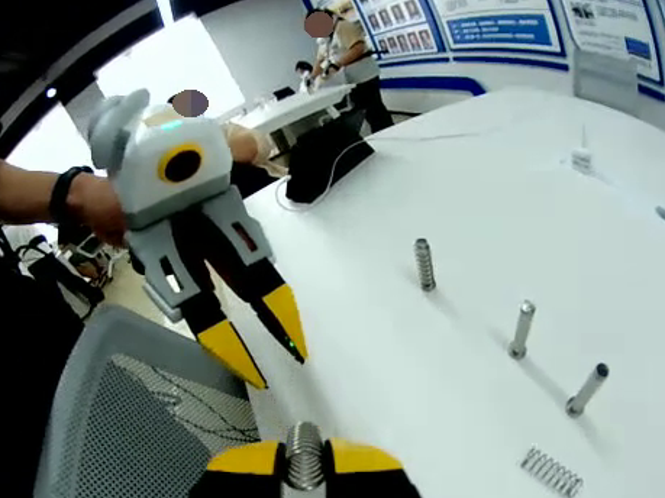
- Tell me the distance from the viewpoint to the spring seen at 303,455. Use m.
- roughly 0.091 meters
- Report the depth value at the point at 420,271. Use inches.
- roughly 11.5 inches
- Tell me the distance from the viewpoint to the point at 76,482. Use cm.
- roughly 10.2 centimeters
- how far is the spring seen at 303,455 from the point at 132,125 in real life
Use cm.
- roughly 18.6 centimeters
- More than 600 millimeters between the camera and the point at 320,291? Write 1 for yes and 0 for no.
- 0
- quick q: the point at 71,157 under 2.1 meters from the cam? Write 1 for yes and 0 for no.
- 0
